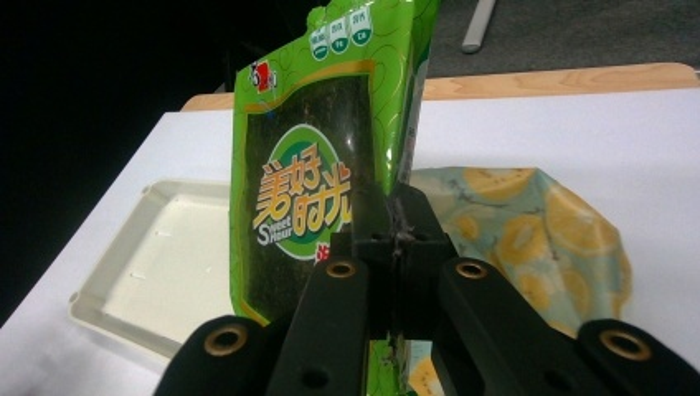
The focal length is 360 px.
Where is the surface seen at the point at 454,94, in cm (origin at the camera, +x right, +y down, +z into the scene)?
(13.6, -13.2, 46.1)

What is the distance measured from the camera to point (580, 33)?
1228 mm

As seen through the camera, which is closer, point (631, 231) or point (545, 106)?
point (631, 231)

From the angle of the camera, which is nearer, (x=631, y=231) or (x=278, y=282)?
(x=278, y=282)

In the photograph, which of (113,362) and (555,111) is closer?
(555,111)

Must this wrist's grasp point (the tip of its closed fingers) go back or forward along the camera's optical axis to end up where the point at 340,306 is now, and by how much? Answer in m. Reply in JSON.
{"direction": "back", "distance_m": 0.049}

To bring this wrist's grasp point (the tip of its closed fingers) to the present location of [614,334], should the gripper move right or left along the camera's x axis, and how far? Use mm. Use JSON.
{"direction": "right", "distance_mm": 33}

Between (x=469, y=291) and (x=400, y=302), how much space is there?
0.02 meters

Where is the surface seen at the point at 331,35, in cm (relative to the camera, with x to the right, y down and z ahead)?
(-0.7, -6.0, 13.1)

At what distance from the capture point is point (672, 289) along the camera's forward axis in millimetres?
254

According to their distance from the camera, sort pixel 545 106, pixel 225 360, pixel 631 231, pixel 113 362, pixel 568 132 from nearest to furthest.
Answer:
pixel 225 360 → pixel 631 231 → pixel 568 132 → pixel 545 106 → pixel 113 362

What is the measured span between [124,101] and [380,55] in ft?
4.05

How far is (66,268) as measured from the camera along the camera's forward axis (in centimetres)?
54.8

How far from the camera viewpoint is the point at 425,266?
3.04 inches

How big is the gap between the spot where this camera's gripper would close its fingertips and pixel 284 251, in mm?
67

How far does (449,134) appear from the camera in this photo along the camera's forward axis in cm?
40.9

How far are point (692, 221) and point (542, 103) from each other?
6.83 inches

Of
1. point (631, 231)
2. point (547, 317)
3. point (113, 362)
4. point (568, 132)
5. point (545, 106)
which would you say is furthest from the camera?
point (113, 362)

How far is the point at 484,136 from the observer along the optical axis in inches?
15.37

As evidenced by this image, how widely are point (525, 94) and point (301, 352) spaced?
440mm

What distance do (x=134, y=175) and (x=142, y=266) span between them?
0.21 meters

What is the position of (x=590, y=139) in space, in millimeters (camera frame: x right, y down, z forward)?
(229, -55, 339)

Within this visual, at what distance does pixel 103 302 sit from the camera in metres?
0.47

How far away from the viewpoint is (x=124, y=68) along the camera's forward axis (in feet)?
3.64

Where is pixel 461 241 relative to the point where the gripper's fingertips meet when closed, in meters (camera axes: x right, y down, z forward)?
(0.085, 0.031, 0.189)

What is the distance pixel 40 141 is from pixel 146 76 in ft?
1.41

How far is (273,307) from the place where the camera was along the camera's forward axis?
0.17 metres
